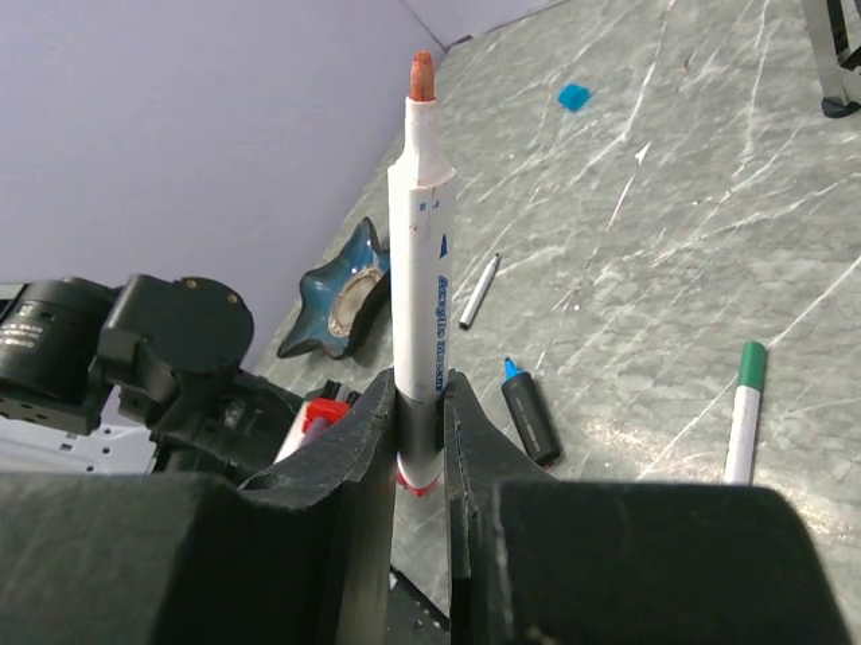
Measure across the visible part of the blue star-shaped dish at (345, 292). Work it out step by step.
Actual span ~ 17.4 cm
Opposite edges: (309, 352), (375, 231)
Span in the image = sqrt((375 - 309)**2 + (352 - 231)**2) = 138 px
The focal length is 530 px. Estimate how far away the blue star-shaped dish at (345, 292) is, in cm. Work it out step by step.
Distance from the camera = focal length * actual span / span in the image = 530 * 17.4 / 138 = 66.8 cm
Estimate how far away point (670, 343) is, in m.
0.365
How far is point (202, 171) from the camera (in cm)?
74.8
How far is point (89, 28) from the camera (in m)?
0.647
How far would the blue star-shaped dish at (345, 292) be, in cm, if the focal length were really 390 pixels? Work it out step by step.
Distance from the camera = focal length * actual span / span in the image = 390 * 17.4 / 138 = 49.2 cm
